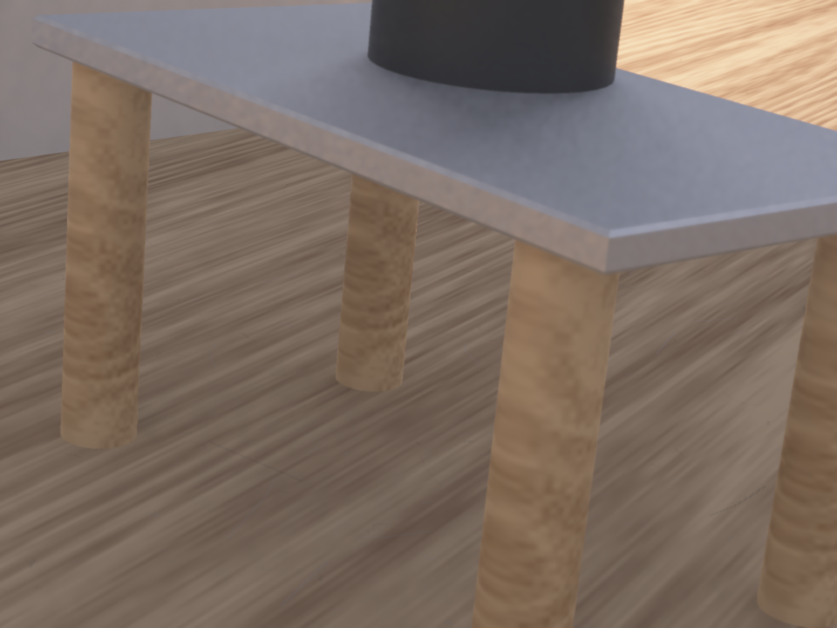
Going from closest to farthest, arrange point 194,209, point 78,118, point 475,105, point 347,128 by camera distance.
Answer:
point 347,128 < point 475,105 < point 78,118 < point 194,209

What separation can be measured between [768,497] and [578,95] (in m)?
0.128

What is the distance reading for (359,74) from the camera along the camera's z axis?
41.7 cm

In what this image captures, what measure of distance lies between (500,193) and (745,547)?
15.7 centimetres

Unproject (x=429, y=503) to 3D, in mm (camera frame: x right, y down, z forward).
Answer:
(3, 47, 455)

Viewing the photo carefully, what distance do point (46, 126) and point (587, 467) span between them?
455mm

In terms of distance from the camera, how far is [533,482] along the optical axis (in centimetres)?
33.7

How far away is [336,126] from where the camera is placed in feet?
1.196

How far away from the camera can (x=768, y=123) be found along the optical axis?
40.7cm

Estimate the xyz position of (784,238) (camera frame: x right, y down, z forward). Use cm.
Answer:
(6.8, -1.4, 34.0)

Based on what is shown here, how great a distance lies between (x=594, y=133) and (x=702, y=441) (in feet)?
0.512

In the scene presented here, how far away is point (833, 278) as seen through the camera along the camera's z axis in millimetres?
388

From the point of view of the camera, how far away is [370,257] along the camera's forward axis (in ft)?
1.682

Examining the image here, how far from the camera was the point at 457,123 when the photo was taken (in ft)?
1.240

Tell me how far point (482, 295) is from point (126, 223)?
7.65 inches

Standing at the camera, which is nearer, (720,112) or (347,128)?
(347,128)

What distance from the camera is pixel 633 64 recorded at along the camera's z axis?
1.066 metres

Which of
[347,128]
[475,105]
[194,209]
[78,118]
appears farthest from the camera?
[194,209]

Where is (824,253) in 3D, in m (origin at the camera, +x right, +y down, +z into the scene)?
(0.087, -0.013, 0.389)

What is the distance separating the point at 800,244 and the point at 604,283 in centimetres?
41.2

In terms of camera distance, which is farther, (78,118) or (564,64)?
(78,118)

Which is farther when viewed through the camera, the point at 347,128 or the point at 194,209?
the point at 194,209

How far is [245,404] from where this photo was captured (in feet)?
1.664
